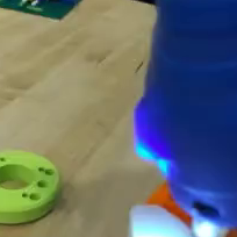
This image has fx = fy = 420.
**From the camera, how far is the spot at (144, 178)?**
0.440 meters

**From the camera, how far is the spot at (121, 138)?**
0.498 meters

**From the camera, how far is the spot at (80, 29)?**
0.788 meters

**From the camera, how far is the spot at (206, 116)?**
0.101 meters

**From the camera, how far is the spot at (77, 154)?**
0.460 meters

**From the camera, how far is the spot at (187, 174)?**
0.116 meters

